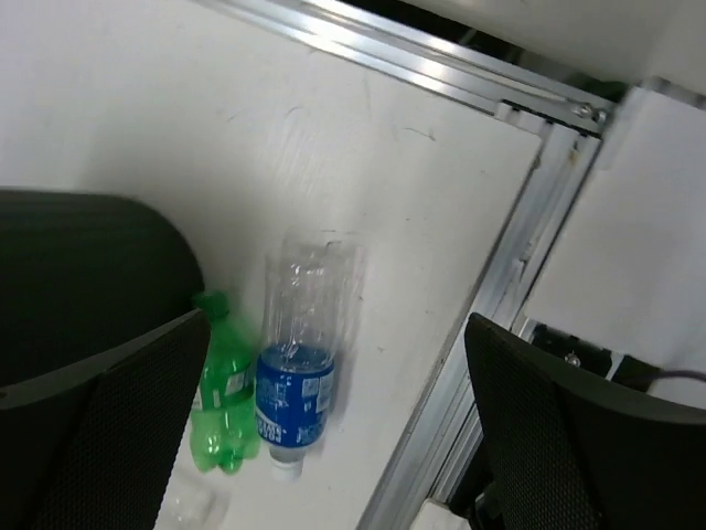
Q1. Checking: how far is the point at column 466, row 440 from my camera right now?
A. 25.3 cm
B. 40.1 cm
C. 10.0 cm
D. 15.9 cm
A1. B.

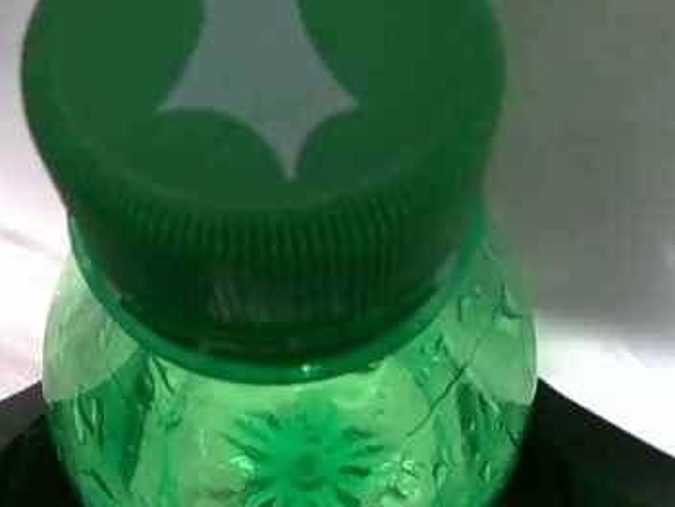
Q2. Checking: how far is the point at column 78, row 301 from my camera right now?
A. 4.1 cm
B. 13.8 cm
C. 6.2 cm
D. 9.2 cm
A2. D.

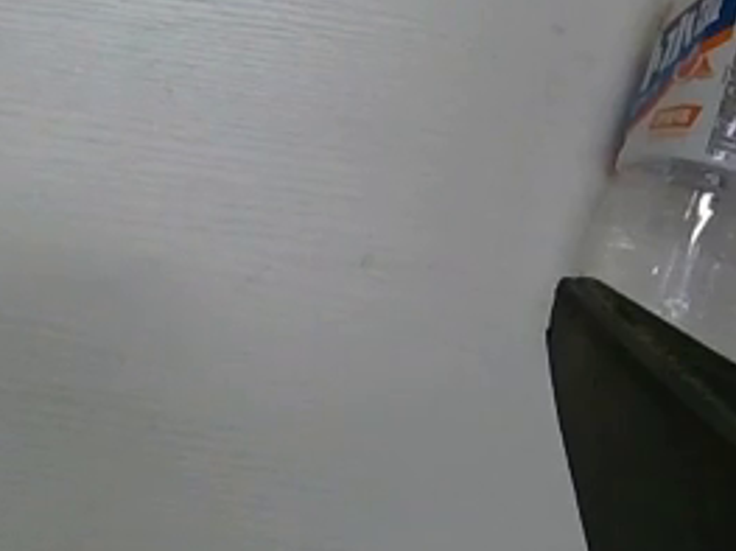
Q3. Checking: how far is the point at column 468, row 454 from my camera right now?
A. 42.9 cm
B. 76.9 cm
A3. A.

